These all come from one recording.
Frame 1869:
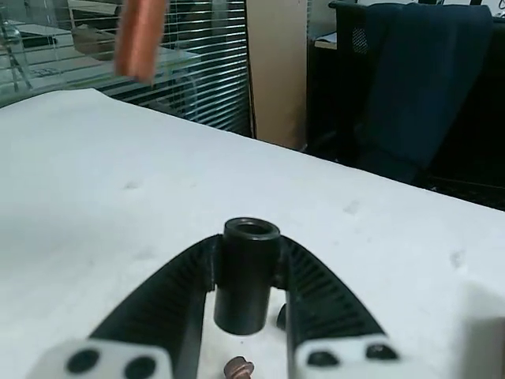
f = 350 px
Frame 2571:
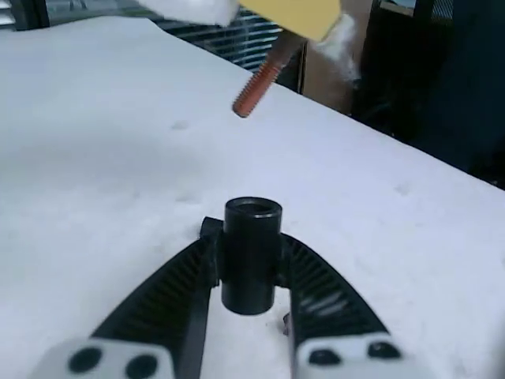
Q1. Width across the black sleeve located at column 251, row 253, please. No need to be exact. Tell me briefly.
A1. I'd estimate 0.02 metres.

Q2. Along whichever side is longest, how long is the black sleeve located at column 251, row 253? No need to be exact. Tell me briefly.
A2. It's 0.04 metres long.

